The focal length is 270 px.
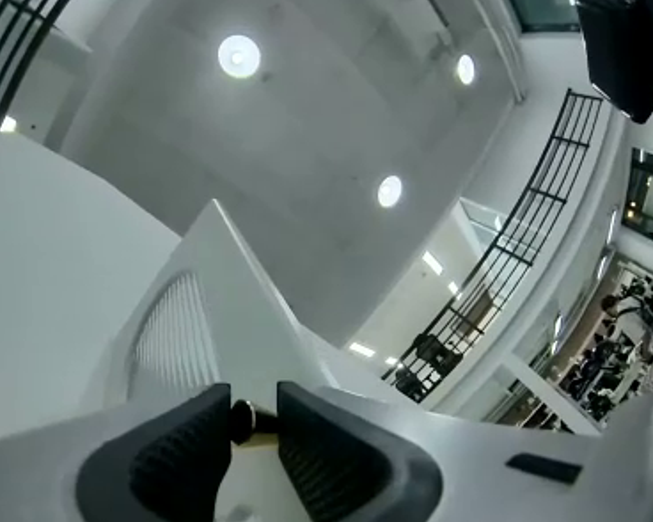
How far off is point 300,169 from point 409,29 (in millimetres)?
3361

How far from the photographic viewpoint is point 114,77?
2220 millimetres

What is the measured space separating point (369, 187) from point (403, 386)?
12.340ft

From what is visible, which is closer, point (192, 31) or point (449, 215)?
point (192, 31)

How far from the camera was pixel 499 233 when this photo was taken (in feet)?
15.12

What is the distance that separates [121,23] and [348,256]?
5421 mm

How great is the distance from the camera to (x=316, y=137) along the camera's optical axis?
14.447 feet

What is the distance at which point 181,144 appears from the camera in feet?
11.72

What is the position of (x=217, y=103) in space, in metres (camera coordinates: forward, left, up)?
(3.495, 1.562, 2.450)

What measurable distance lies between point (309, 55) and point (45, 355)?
15.855ft

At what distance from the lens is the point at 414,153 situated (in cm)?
527.8

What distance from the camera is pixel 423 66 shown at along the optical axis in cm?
449.2

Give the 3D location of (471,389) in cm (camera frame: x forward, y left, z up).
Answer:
(369.2, -217.0, -183.0)

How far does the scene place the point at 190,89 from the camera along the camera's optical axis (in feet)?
10.50

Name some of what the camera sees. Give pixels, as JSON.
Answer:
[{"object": "small door knob", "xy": [243, 423]}]

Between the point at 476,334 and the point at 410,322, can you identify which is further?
the point at 410,322

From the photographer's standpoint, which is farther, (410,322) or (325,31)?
(410,322)

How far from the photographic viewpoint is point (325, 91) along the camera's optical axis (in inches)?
159.86
